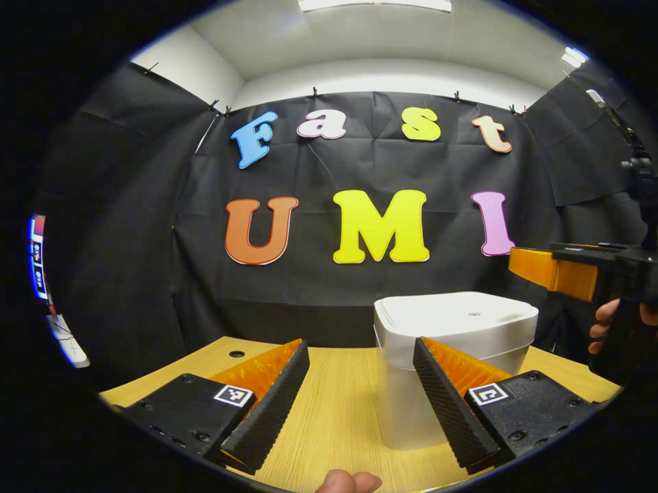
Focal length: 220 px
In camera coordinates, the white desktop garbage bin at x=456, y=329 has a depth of 0.16 m.
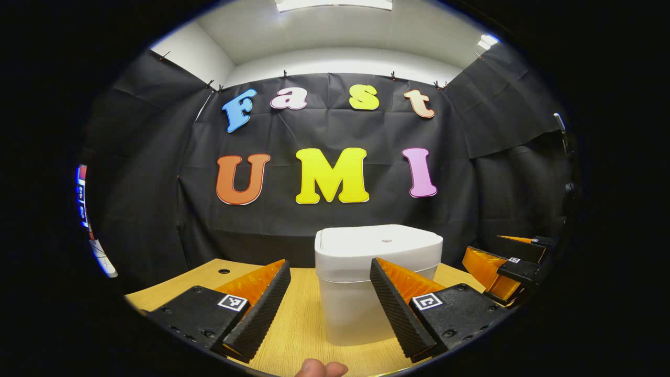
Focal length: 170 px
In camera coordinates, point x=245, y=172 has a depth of 0.76 m.
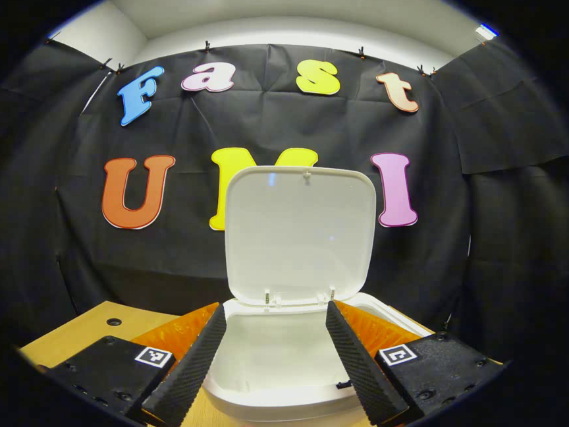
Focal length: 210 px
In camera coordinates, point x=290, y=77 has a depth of 0.70 m.
